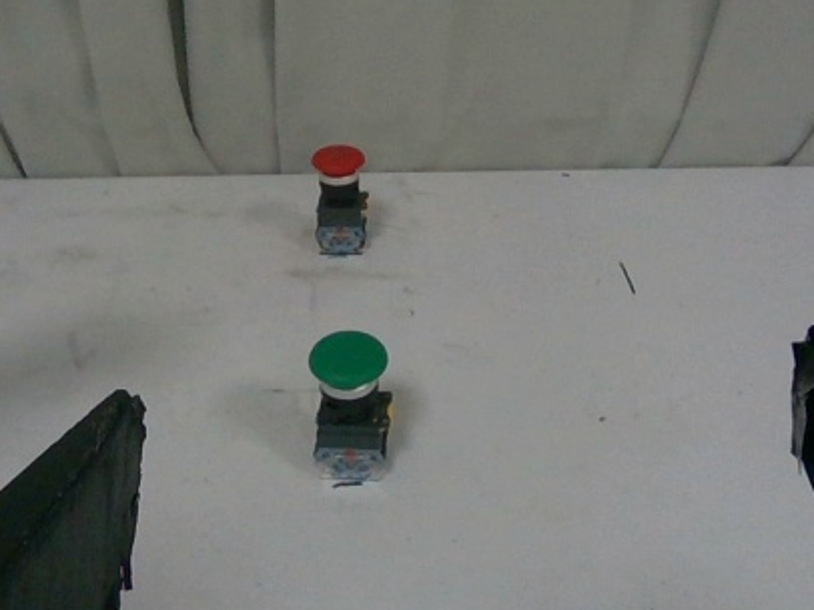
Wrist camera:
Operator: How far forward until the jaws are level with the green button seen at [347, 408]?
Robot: approx. 21.1cm
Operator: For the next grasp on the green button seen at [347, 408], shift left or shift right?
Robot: left
